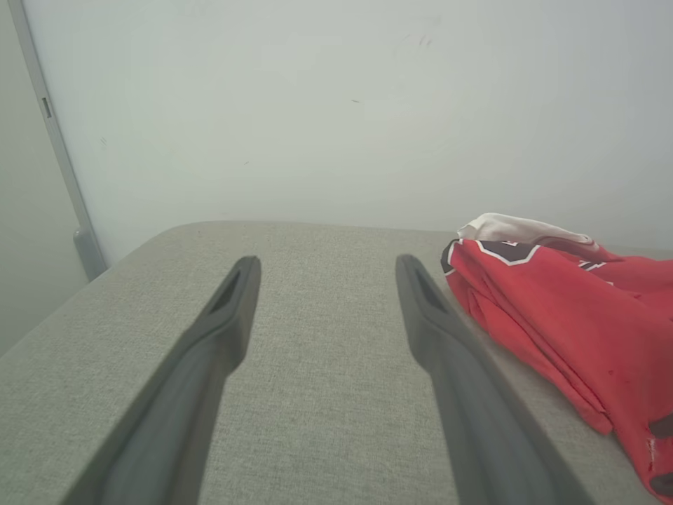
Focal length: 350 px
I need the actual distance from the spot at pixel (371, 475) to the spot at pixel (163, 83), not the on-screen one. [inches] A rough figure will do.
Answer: About 27 in apart.
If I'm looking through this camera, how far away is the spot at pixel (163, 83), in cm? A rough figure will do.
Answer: 60 cm, roughly.
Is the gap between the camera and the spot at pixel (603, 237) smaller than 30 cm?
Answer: no
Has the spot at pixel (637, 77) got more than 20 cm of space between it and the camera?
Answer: yes
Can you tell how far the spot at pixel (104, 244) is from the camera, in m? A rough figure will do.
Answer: Depth: 0.80 m.
